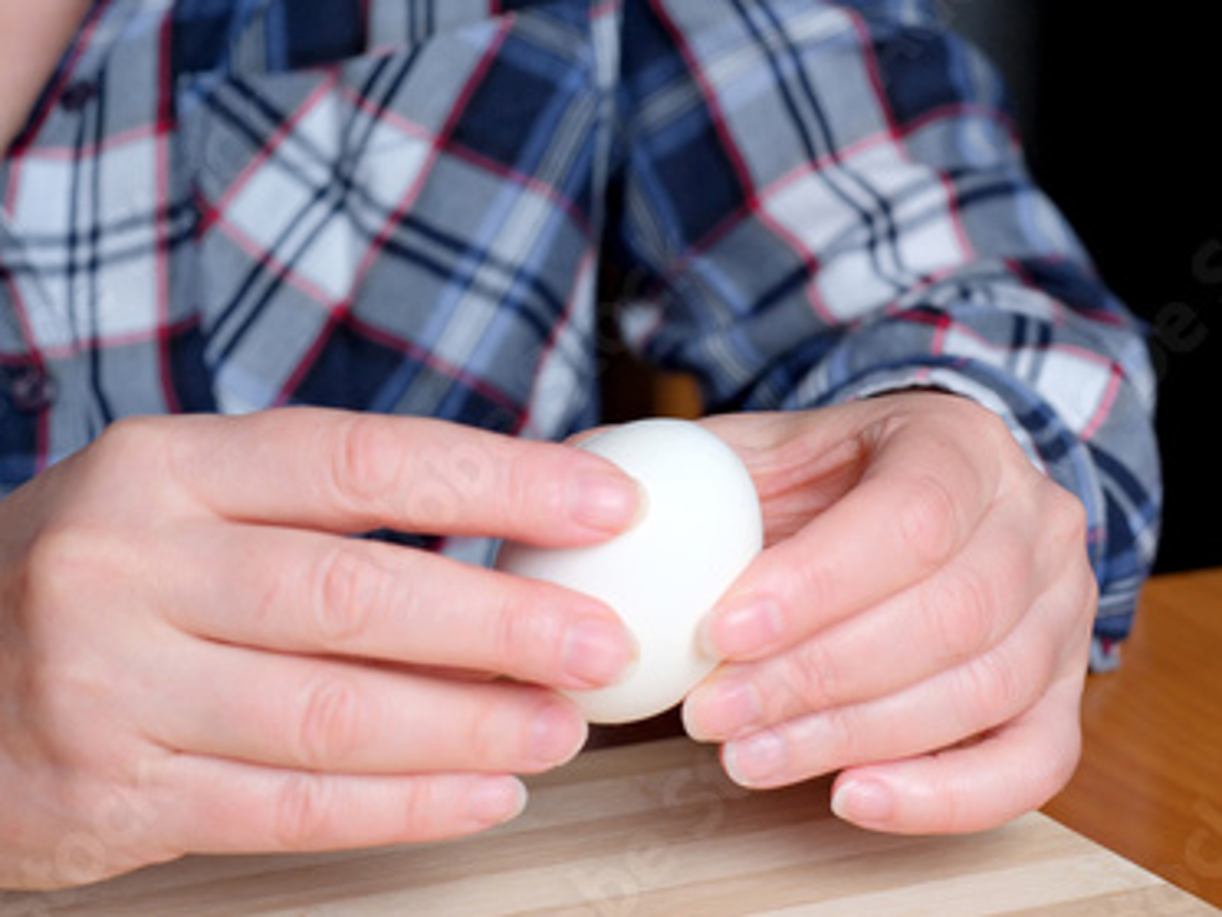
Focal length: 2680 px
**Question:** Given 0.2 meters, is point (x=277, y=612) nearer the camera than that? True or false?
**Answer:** False.

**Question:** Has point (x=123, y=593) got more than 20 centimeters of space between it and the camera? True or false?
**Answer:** True.

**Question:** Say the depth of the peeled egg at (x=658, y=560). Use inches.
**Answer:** About 16.5 inches.

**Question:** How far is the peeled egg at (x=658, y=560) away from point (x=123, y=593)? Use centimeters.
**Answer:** About 8.7 centimeters.

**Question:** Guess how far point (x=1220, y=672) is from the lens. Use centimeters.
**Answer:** About 50.7 centimeters.

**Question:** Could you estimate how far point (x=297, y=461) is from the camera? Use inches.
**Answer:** About 15.1 inches.

